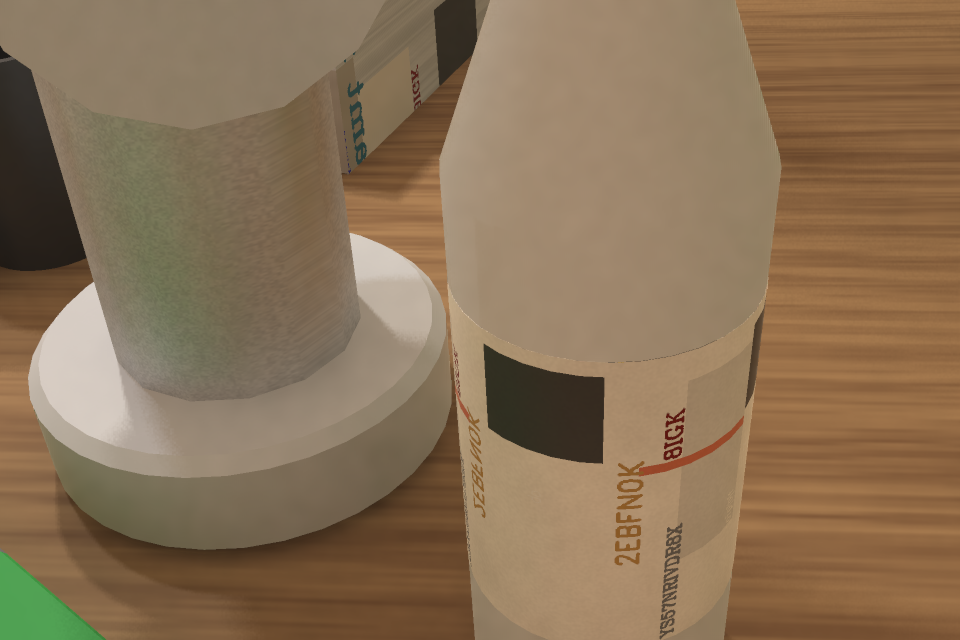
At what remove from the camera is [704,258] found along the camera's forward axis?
181 millimetres

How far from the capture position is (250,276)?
0.963ft

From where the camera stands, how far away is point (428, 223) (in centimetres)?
45.4

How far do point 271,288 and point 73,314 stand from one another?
8.9 cm

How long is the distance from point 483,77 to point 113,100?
0.096m

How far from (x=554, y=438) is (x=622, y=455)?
0.041 feet

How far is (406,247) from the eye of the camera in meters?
0.440

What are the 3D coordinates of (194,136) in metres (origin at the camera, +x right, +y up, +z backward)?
(-0.067, 0.043, -0.267)

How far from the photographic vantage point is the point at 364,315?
1.126ft

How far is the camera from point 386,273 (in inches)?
14.24

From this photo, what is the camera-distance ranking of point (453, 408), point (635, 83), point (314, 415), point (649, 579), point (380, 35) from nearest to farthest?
point (635, 83) → point (649, 579) → point (314, 415) → point (453, 408) → point (380, 35)

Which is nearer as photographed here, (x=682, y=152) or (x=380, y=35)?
(x=682, y=152)

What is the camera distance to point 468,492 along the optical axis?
0.771ft

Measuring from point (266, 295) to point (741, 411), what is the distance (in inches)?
5.46

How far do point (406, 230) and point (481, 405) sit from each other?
0.810 feet

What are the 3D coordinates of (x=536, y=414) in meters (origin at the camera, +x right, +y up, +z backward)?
(0.010, -0.017, -0.201)

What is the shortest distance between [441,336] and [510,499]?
12.5 cm

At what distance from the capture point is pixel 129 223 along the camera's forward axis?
282mm

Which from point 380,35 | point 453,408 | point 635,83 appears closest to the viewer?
point 635,83

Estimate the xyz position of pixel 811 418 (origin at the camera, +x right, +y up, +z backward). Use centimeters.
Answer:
(10.2, -3.0, -34.8)

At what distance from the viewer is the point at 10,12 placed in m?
0.220

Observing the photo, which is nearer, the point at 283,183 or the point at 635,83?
the point at 635,83

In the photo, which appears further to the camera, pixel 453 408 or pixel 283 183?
pixel 453 408
